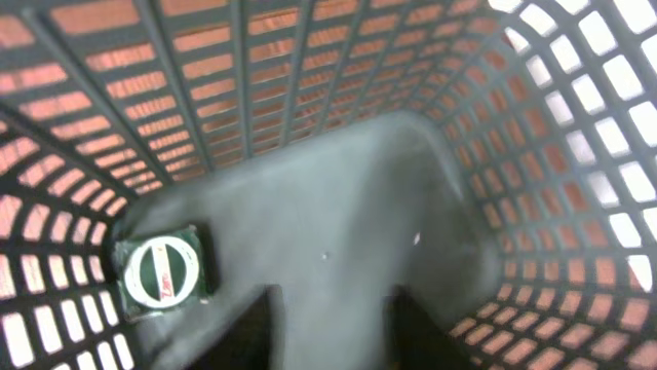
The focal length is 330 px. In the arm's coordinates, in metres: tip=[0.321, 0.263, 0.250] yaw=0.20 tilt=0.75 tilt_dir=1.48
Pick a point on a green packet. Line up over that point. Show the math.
Green packet: pixel (158, 261)
Going straight down, the gripper lands at: (263, 281)
Gap right in the picture ≈ -0.091 m
Gap up in the picture ≈ 0.016 m
Picture right, in the arm's axes = (cos(yaw), sin(yaw)) = (cos(0.20), sin(0.20)) = (0.980, 0.199)
Picture up, in the arm's axes = (-sin(yaw), cos(yaw)) = (-0.199, 0.980)
Move = gap right * picture right + gap up * picture up = -0.091 * (0.980, 0.199) + 0.016 * (-0.199, 0.980) = (-0.092, -0.002) m
Goal = tip + move = (0.321, 0.263) + (-0.092, -0.002) = (0.229, 0.261) m
Length of the move = sqrt((-0.092)^2 + (-0.002)^2) = 0.092 m
Lined up to begin with (within 0.02 m)? 0.092 >= 0.02, so no
